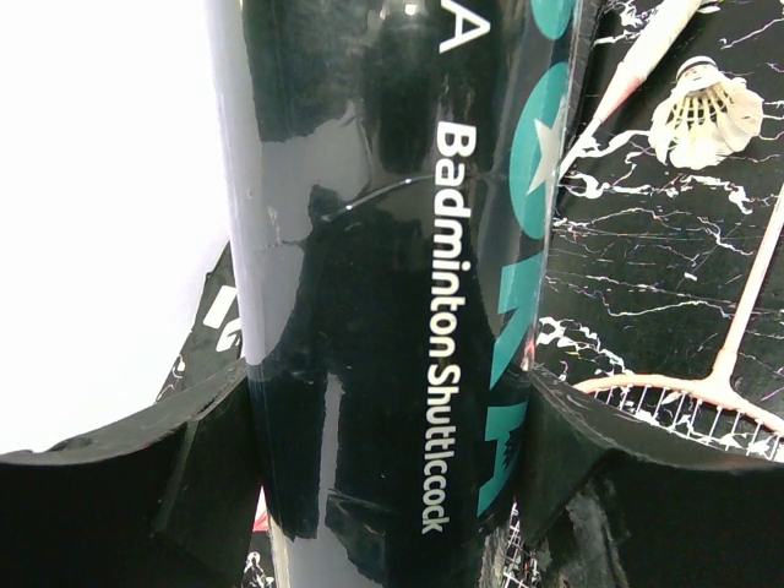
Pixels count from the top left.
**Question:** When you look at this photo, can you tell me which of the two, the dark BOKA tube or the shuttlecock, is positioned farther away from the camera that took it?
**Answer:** The shuttlecock

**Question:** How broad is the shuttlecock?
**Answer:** Roughly 2.4 inches

